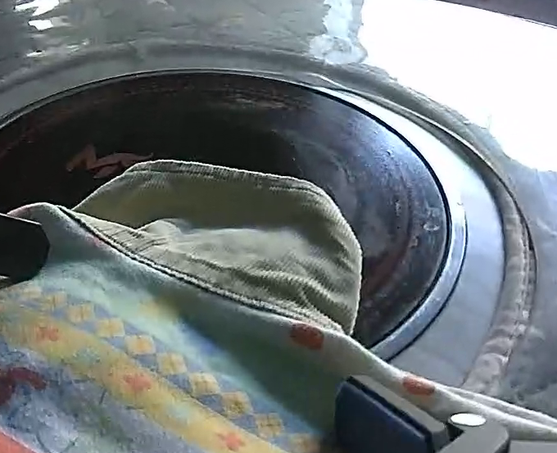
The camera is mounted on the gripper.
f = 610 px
### is the small patterned garment at (139,407) nearer to camera compared to the spot at (144,179)
yes

### Give the depth of the spot at (46,274) relative to the camera.
about 7 inches

### Judge whether the spot at (407,109) lies more than 5 inches away from the camera.
yes

### Along the viewing direction, how far away is the spot at (176,154)?
about 11 inches

### If I'm looking through this camera, how far away is the spot at (415,323)?
about 8 inches

### Tell me the distance between the camera and the spot at (172,66).
about 14 inches

### What's the camera's distance to the spot at (145,126)?
about 12 inches

### how far between the spot at (176,154) and the small patterned garment at (139,407)
about 6 inches

